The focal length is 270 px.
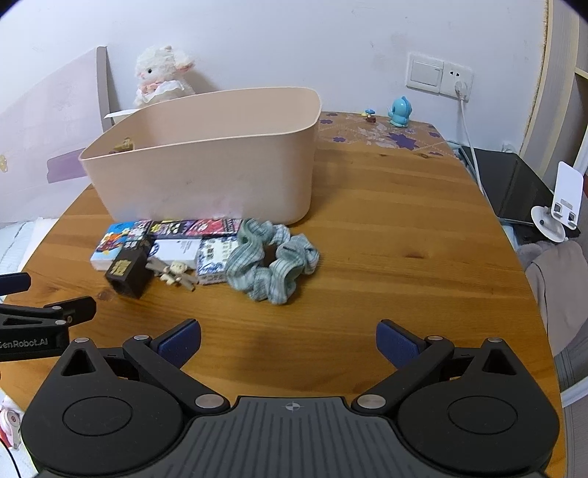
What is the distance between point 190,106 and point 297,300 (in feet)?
1.166

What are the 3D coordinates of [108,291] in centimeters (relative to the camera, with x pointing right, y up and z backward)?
(-21.4, -3.8, -26.0)

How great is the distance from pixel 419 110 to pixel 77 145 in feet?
3.240

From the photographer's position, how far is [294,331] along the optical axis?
22.9 cm

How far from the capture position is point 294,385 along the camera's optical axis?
0.197 metres

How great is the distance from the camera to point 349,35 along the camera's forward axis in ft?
1.509

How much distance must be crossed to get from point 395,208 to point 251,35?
1.734ft

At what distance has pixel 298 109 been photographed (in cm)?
37.0

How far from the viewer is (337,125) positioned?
1.771 feet

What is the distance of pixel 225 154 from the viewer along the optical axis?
0.758 ft

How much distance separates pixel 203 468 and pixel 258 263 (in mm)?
213

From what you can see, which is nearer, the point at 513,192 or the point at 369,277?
the point at 369,277

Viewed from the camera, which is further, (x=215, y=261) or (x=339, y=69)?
(x=339, y=69)

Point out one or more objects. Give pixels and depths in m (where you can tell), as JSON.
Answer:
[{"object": "green checked scrunchie", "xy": [272, 264]}, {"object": "blue figurine", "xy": [401, 111], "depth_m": 0.518}]

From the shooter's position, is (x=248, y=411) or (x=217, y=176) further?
(x=217, y=176)

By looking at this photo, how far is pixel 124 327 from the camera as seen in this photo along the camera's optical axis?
229 mm

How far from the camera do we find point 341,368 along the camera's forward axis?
204mm

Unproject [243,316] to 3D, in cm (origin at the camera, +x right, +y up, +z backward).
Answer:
(-4.6, -5.3, -24.0)
